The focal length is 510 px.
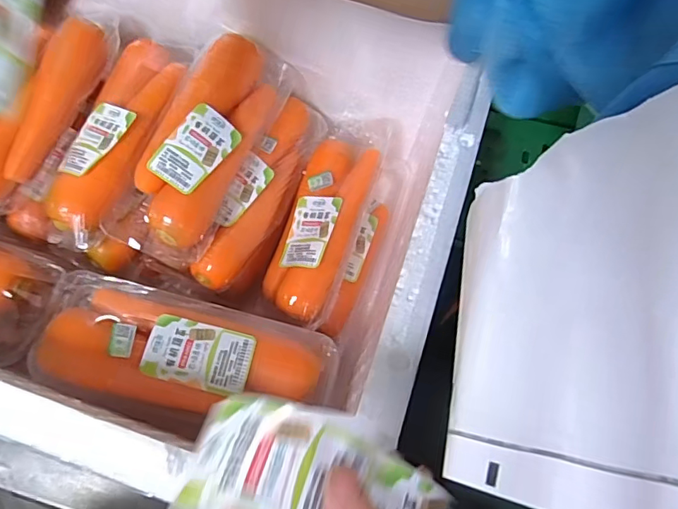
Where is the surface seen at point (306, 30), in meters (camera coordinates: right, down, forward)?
(-0.032, -0.210, 0.466)

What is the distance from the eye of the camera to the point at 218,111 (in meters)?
0.45

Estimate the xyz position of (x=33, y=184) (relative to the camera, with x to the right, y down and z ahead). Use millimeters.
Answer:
(-293, -67, 464)

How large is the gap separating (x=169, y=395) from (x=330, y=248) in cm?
19.0

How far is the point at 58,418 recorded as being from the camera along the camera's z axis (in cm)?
28.9

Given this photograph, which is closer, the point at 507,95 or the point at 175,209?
the point at 507,95

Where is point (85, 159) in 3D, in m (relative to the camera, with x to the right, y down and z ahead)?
(-0.225, -0.085, 0.431)

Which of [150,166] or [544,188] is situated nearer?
[544,188]

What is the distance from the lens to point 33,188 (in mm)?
464

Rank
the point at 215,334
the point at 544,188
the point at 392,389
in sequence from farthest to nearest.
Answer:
the point at 215,334, the point at 392,389, the point at 544,188

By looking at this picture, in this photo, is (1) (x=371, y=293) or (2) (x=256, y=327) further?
(1) (x=371, y=293)

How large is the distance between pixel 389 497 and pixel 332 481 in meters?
0.04

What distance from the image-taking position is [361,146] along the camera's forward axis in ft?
1.88

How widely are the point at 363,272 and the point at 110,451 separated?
30.6 centimetres

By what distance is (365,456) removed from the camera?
22.7cm

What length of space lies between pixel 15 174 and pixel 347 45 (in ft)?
1.10

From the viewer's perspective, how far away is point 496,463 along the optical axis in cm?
12.0

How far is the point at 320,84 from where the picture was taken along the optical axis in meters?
0.53

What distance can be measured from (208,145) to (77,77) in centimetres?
16.2

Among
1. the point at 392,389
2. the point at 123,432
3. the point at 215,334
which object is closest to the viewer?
the point at 123,432

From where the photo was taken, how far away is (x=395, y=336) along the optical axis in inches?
13.14

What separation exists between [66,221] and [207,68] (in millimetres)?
188

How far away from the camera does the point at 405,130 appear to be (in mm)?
548
